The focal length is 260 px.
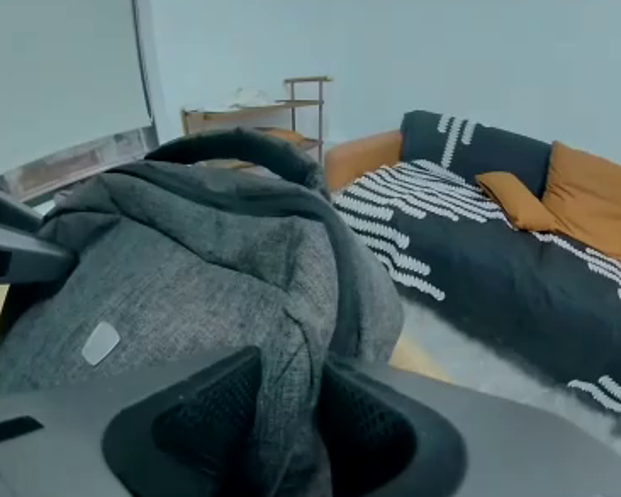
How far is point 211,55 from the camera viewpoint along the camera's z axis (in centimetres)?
110.4

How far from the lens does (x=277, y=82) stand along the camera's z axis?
58.92 inches

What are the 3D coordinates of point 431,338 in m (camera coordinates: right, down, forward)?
(0.498, 0.371, 1.009)

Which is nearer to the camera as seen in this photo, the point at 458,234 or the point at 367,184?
the point at 458,234

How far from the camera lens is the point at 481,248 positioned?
0.86m

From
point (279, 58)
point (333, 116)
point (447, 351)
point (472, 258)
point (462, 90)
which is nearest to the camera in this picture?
point (472, 258)

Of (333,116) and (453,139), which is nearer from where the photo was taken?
(453,139)

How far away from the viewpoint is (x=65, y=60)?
2.490 feet

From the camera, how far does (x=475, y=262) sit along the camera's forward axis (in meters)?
0.86

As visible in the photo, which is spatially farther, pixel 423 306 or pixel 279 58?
pixel 279 58

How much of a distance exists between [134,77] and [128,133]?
335 mm

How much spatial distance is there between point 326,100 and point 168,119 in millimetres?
1144

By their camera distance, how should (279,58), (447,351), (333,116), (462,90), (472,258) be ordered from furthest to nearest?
(333,116) > (279,58) > (462,90) > (447,351) > (472,258)

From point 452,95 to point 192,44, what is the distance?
1457 millimetres

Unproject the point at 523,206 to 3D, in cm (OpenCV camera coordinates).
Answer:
(89.4, -15.8, 92.7)

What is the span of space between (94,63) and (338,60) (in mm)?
1571

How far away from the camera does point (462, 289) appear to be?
922 millimetres

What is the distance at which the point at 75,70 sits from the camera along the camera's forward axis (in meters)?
0.82

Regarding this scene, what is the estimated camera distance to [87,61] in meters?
0.84

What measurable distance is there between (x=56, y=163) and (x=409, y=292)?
1915mm

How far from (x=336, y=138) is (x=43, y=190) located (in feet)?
6.74

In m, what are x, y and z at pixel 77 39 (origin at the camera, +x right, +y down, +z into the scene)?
(-1.156, -1.038, 0.750)

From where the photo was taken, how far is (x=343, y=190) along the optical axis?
116.0 centimetres
